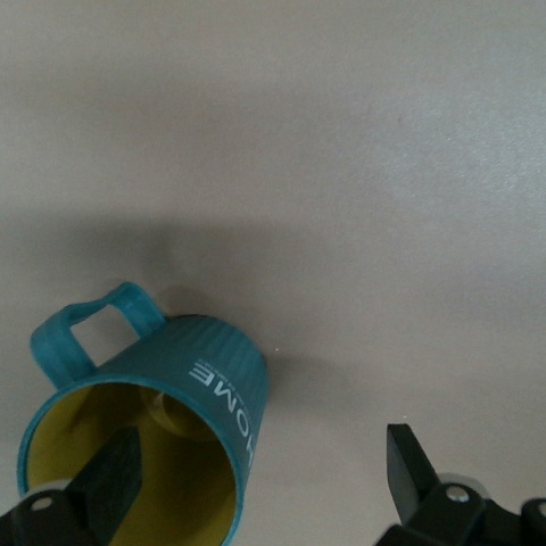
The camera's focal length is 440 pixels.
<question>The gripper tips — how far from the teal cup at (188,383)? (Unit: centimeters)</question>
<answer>Around 3 cm</answer>
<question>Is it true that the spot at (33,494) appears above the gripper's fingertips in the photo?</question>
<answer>No</answer>
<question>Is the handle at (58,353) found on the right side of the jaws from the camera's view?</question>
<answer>No</answer>
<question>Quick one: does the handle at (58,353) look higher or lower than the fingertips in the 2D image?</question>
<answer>Higher</answer>
